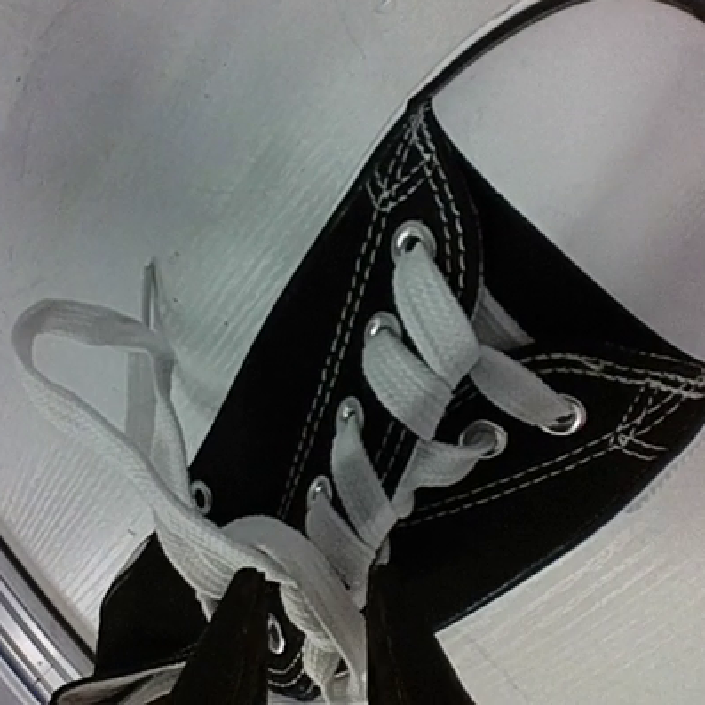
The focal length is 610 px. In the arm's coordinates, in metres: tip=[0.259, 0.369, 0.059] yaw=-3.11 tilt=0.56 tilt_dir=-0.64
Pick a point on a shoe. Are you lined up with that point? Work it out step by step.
Shoe: at (538, 288)
Spot straight below the gripper: (352, 561)
Offset right in the picture ≈ 0.027 m
Offset up in the picture ≈ 0.049 m
Picture right, in the arm's axes = (cos(yaw), sin(yaw)) = (cos(-3.11), sin(-3.11)) = (-1.000, -0.032)
Picture up, in the arm's axes = (-sin(yaw), cos(yaw)) = (0.032, -1.000)
Move = offset right · picture right + offset up · picture up = 0.027 · (-1.000, -0.032) + 0.049 · (0.032, -1.000) = (-0.025, -0.050) m
Target = tip + move = (0.259, 0.369) + (-0.025, -0.050) = (0.234, 0.319) m
Distance to move = √((-0.025)² + (-0.050)²) = 0.056 m
Lined up (within 0.02 m)? 0.056 ≥ 0.02, so no
